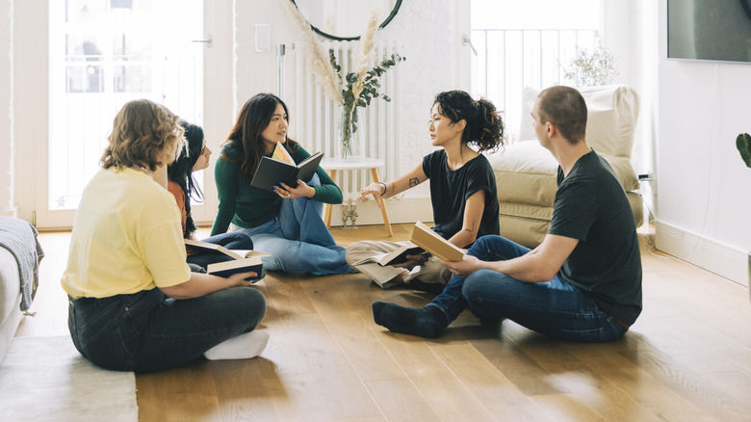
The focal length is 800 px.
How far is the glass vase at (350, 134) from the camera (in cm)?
492.2
